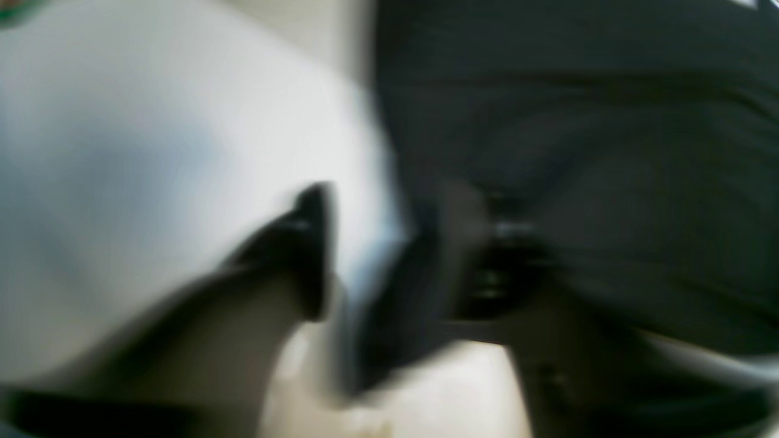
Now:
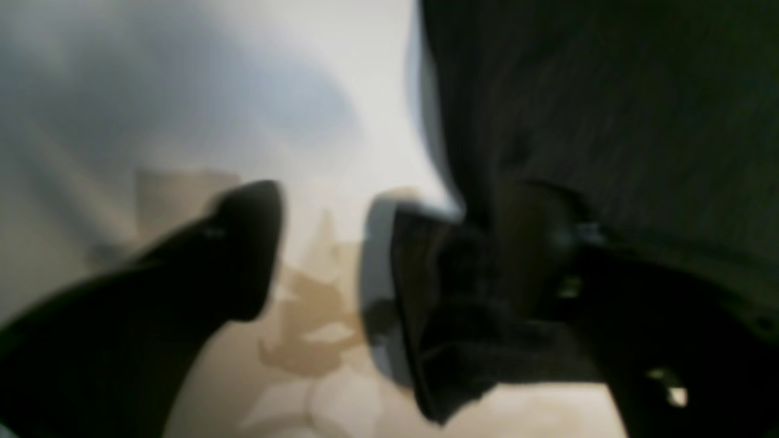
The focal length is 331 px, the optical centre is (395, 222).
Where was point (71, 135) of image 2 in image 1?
out of view
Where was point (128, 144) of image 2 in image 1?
out of view
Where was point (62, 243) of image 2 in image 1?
out of view
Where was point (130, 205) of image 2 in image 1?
out of view
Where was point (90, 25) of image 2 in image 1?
out of view
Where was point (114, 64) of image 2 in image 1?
out of view
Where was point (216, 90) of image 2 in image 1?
[53, 230]
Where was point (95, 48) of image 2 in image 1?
out of view
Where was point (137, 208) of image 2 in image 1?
out of view
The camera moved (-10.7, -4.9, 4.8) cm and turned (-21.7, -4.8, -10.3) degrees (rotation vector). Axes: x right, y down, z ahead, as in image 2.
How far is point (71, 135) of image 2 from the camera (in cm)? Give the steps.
In image 1: out of view, so can't triangulate
Estimated depth ≈ 15.8 cm
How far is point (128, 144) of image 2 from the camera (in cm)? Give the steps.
In image 1: out of view, so can't triangulate
Estimated depth ≈ 16.0 cm
